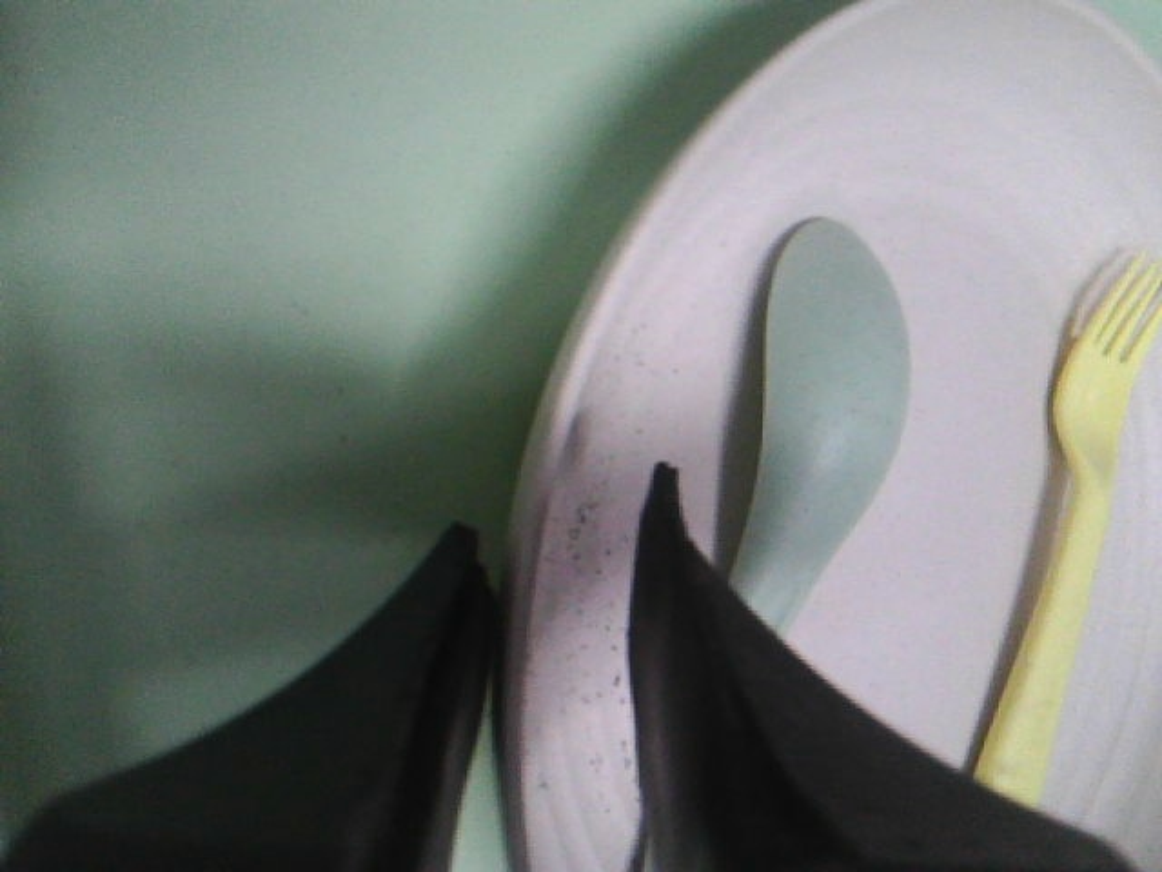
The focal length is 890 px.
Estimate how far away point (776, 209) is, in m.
0.168
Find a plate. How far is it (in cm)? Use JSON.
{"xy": [977, 135], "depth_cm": 18.7}
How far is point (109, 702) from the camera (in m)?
0.117
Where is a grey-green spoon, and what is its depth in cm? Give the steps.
Pixel: (837, 335)
Endpoints: (805, 598), (853, 233)
Size in pixels = √((853 - 805)² + (598 - 233)²) = 368 px
True size ≈ 7.1 cm
Distance from the camera = focal length × true size / size in pixels = 890 × 7.1 / 368 = 17.2 cm
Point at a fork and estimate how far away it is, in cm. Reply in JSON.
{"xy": [1108, 353], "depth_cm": 22.5}
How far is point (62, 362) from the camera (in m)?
0.113
